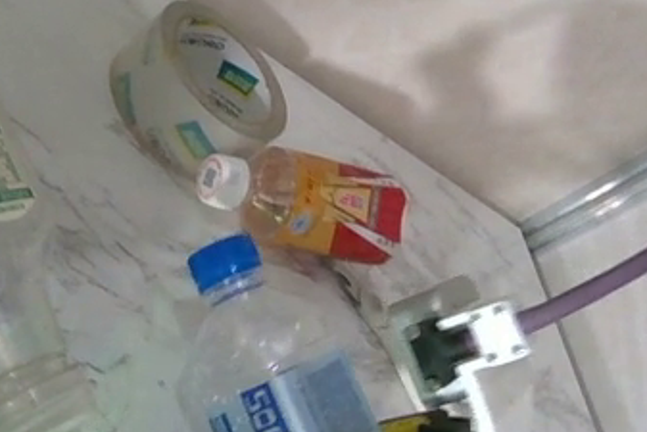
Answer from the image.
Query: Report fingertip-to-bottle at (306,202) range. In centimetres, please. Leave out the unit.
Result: 33.1
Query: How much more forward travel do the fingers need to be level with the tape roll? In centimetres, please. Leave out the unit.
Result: 30.7
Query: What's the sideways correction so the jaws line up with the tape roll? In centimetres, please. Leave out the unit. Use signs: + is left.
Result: 4.9
